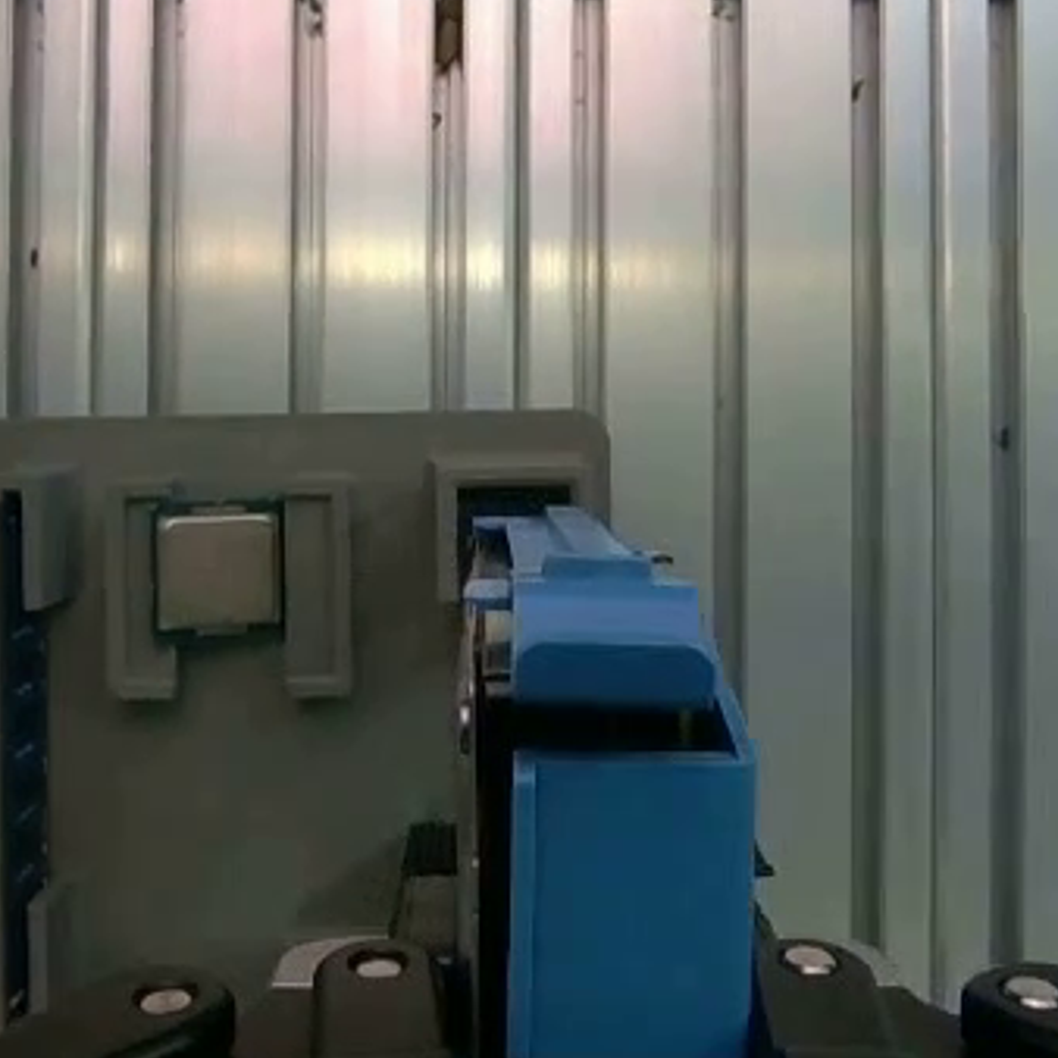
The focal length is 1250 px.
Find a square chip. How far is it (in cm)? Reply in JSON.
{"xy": [217, 568], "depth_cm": 33.1}
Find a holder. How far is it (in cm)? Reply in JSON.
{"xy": [217, 859], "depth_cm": 33.8}
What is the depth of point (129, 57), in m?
0.352
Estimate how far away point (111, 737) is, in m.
0.338
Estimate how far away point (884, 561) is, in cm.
35.3
